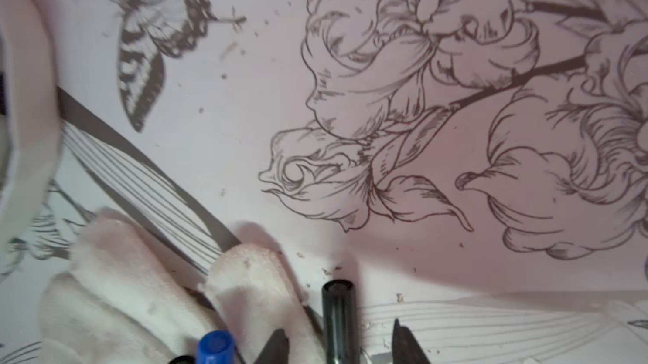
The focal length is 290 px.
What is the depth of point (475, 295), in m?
0.11
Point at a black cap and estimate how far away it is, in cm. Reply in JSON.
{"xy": [339, 289], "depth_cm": 11.3}
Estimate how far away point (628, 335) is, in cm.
10.3
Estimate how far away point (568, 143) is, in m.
0.10
